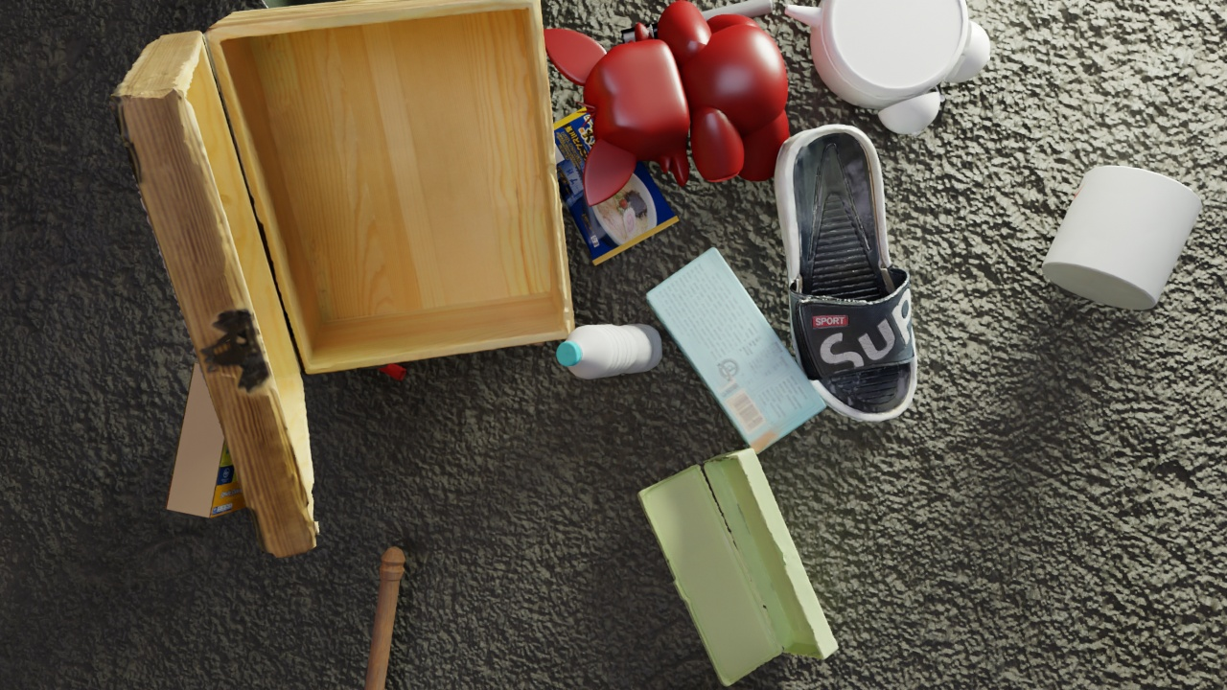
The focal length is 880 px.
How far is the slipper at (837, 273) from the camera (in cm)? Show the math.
Edge pixels: (829, 125), (863, 421)
Actual span across the view: about 25.4 cm
Span in pixels = sqrt((863 - 829)^2 + (421 - 125)^2) = 298 px
Depth = focal length * actual span / span in pixels = 880 * 25.4 / 298 = 75.0 cm
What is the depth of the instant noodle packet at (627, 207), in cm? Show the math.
Edge pixels: (570, 114), (639, 243)
Actual span across the view: about 13.4 cm
Span in pixels = sqrt((639 - 570)^2 + (243 - 114)^2) = 146 px
Depth = focal length * actual span / span in pixels = 880 * 13.4 / 146 = 80.8 cm
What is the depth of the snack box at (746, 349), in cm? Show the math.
Edge pixels: (678, 270), (790, 431)
Actual span across the view: about 17.4 cm
Span in pixels = sqrt((790 - 678)^2 + (431 - 270)^2) = 196 px
Depth = focal length * actual span / span in pixels = 880 * 17.4 / 196 = 78.1 cm
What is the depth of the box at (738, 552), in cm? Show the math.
Edge pixels: (693, 466), (774, 658)
Actual span across the view: about 17.9 cm
Span in pixels = sqrt((774 - 693)^2 + (658 - 466)^2) = 208 px
Depth = focal length * actual span / span in pixels = 880 * 17.9 / 208 = 75.7 cm
